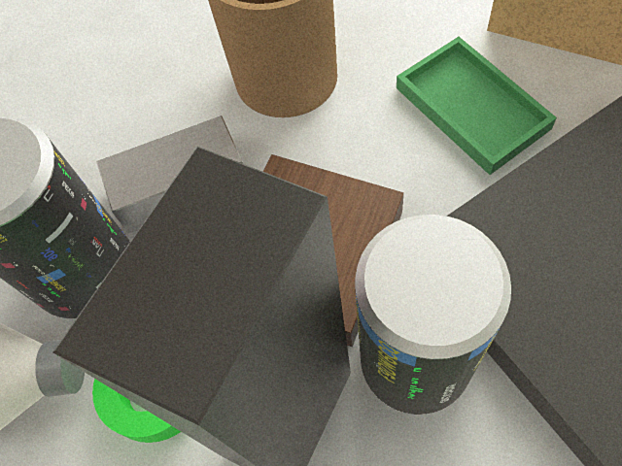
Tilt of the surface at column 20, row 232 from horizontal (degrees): 90
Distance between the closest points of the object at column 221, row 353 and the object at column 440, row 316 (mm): 7
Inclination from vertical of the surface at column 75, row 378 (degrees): 0
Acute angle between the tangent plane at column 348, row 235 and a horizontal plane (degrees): 0
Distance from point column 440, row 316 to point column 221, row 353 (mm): 113
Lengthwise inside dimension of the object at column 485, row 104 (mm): 92
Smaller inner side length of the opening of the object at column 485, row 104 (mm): 53
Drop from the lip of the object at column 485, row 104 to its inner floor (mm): 9
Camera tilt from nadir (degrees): 28
